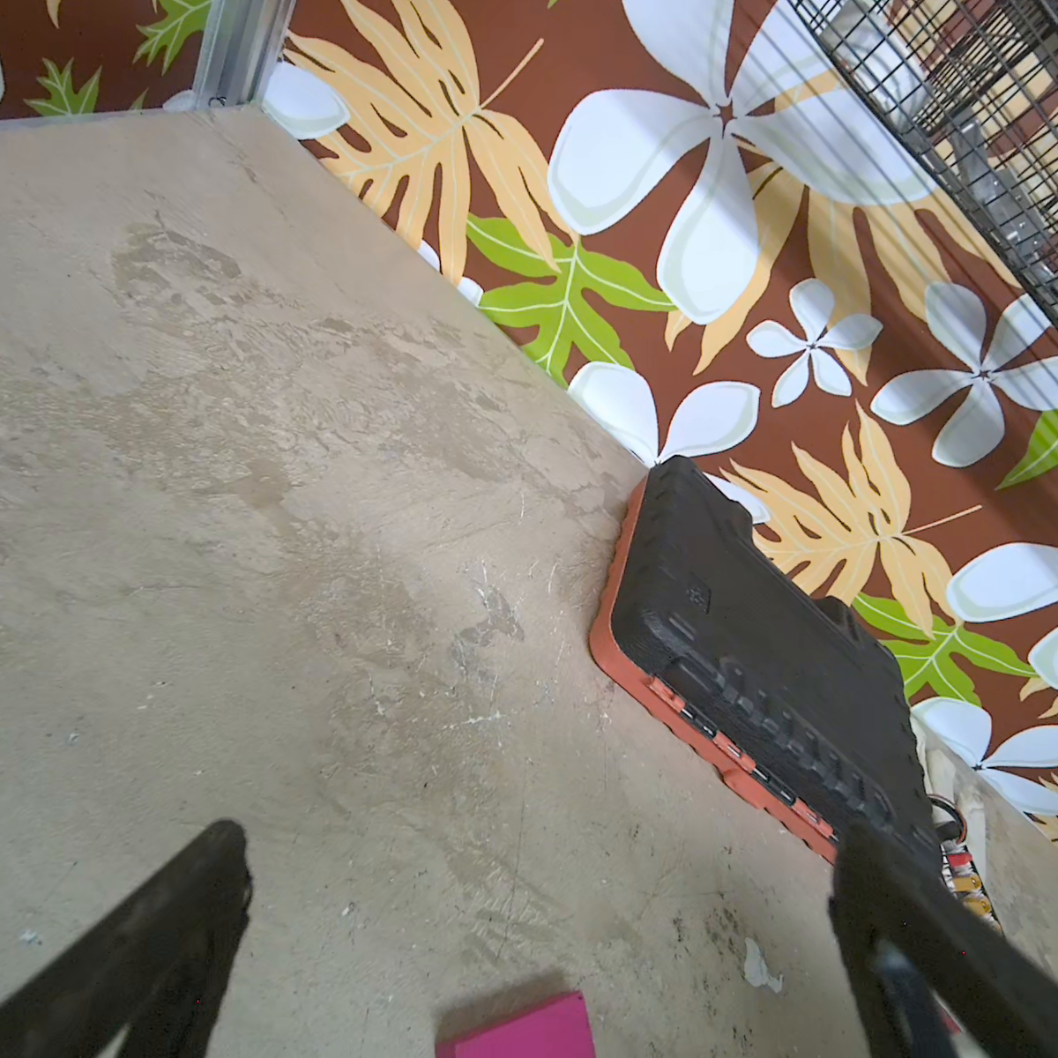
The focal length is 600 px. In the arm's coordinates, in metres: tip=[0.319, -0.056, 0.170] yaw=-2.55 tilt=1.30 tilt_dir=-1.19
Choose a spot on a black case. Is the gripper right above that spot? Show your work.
Black case: at (752, 659)
Where the gripper would land: (229, 1001)
Error right in the picture ≈ 0.235 m
Error up in the picture ≈ 0.166 m
Picture right, in the arm's axes = (cos(yaw), sin(yaw)) = (cos(-2.55), sin(-2.55)) = (-0.830, -0.558)
Picture up, in the arm's axes = (-sin(yaw), cos(yaw)) = (0.558, -0.830)
Move = error right × picture right + error up × picture up = 0.235 × (-0.830, -0.558) + 0.166 × (0.558, -0.830) = (-0.102, -0.269) m
Goal = tip + move = (0.319, -0.056) + (-0.102, -0.269) = (0.217, -0.325) m
Distance to move = √((-0.102)² + (-0.269)²) = 0.288 m
Lined up (within 0.02 m)? 0.288 ≥ 0.02, so no
